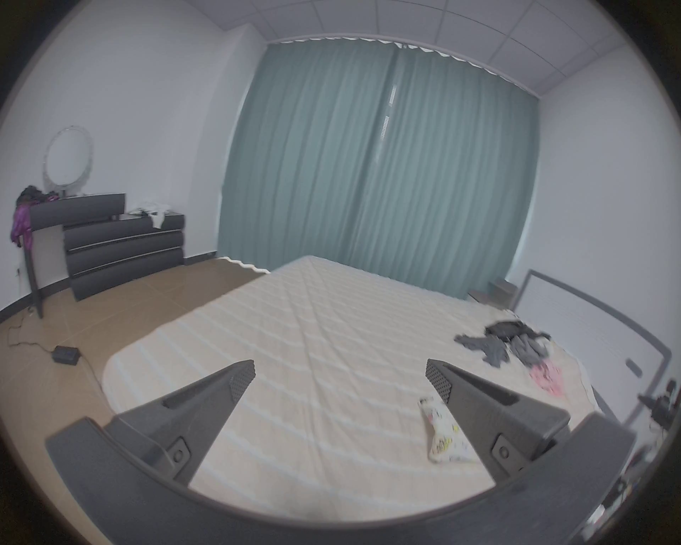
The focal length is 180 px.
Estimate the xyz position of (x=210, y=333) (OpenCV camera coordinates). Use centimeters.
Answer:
(-39.0, 18.3, 46.5)

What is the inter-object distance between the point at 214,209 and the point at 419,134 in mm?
2287

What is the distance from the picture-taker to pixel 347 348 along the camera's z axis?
22.61 inches

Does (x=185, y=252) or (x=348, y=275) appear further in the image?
(x=185, y=252)

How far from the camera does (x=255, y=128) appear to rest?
1546mm

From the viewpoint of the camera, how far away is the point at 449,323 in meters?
0.902

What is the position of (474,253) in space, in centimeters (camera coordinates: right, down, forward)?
(132.4, -19.2, 156.7)

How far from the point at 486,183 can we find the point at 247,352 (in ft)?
7.061

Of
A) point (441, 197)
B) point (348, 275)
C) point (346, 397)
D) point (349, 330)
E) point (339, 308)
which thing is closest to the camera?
point (346, 397)

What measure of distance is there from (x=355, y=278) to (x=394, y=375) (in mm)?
821

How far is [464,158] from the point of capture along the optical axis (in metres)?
1.332

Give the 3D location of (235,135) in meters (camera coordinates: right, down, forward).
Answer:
(-1.176, -1.544, 1.592)

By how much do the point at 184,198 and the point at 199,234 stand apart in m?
0.436

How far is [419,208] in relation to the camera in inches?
61.08

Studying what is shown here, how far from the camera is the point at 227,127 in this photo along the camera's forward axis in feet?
4.828

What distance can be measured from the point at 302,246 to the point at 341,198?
62.0 centimetres

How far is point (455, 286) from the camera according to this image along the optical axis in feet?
5.576

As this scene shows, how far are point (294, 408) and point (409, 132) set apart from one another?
6.619ft

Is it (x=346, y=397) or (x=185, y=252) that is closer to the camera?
(x=346, y=397)

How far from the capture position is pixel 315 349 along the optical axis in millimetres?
533

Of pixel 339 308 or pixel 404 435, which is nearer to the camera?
pixel 404 435

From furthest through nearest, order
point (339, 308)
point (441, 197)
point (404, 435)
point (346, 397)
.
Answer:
point (441, 197)
point (339, 308)
point (346, 397)
point (404, 435)

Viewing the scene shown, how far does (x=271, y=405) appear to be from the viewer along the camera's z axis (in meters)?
0.325
